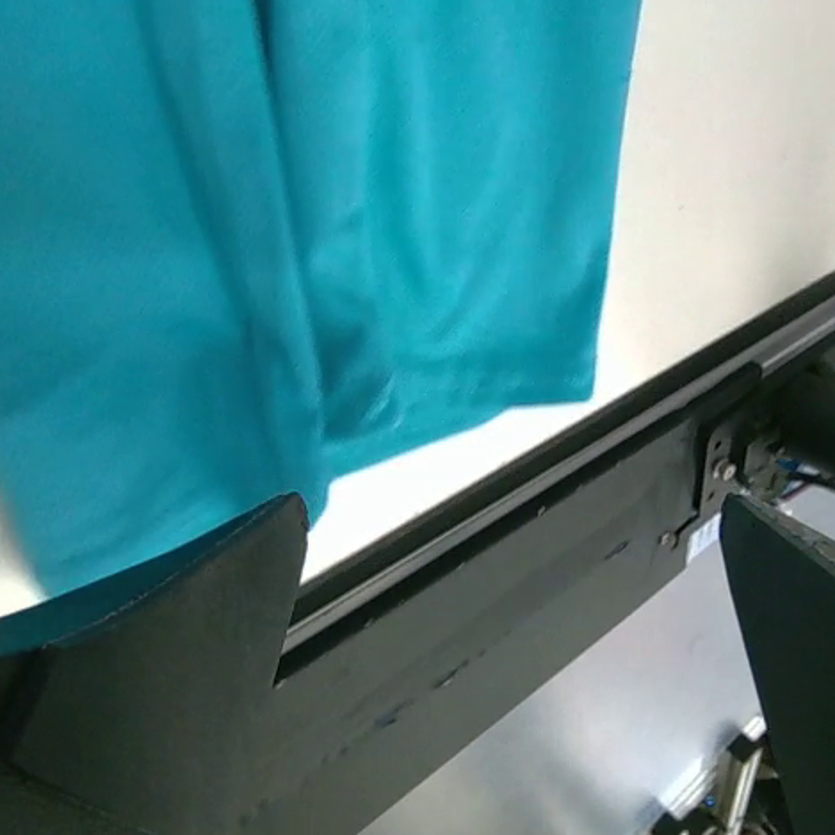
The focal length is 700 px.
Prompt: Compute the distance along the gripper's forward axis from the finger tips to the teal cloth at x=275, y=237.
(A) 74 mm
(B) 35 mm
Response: (A)

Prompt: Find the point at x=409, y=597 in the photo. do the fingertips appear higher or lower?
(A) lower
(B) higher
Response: (B)

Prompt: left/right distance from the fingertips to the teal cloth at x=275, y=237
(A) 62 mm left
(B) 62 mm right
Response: (A)

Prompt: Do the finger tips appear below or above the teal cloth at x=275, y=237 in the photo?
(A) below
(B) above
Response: (A)

